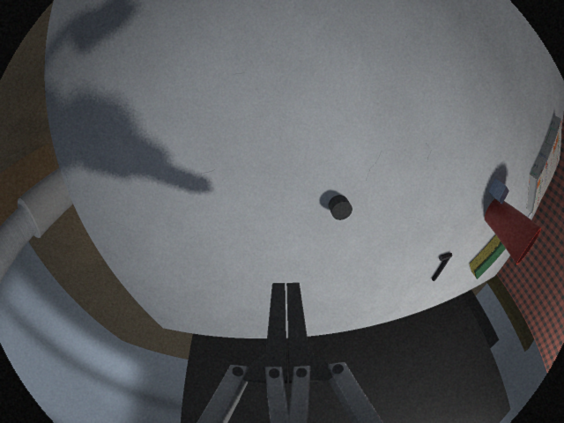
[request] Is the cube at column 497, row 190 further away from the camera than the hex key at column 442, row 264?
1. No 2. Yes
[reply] 1.
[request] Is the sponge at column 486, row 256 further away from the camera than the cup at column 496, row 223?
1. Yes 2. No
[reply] 1.
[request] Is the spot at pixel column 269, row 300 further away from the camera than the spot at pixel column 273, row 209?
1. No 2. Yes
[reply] 2.
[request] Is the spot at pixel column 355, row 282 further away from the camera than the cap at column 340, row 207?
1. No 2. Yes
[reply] 2.
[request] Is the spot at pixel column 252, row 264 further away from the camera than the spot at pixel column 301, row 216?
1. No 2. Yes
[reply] 2.
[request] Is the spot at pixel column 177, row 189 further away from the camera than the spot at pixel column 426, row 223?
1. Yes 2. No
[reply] 2.
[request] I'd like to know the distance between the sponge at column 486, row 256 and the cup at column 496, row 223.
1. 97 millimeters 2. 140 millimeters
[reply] 2.
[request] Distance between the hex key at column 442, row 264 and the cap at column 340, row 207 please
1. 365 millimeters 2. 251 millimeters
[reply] 2.
